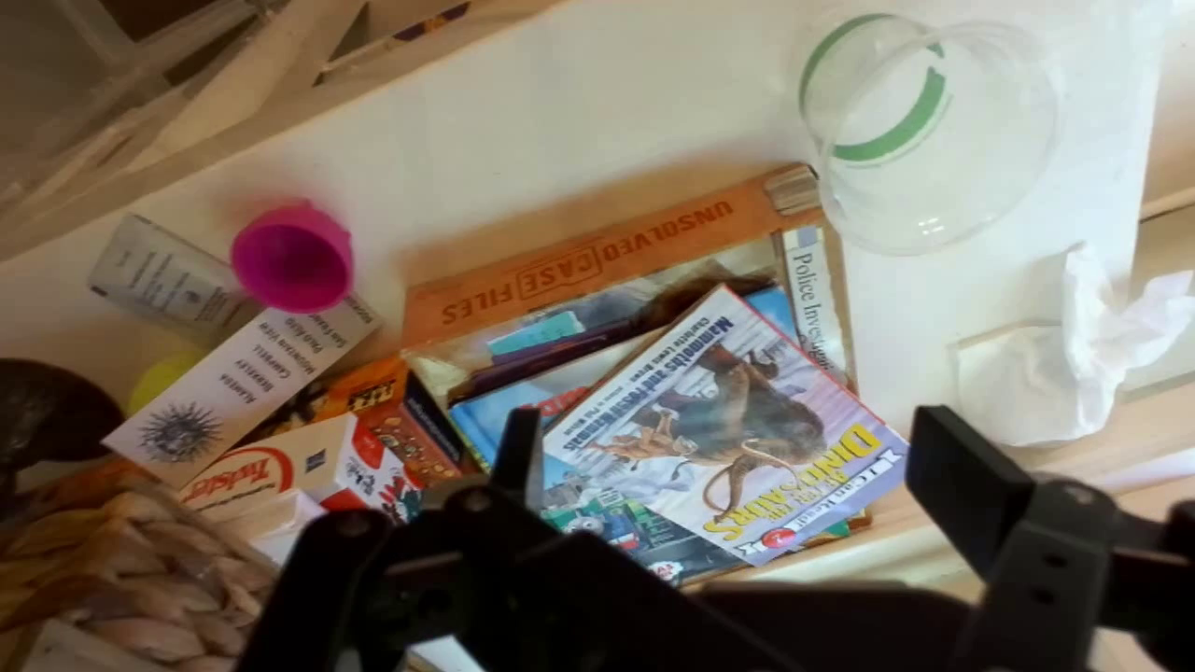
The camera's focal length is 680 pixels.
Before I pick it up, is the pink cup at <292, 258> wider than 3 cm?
Yes.
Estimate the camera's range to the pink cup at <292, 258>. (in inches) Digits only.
15.1
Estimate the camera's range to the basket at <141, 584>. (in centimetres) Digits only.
30.1
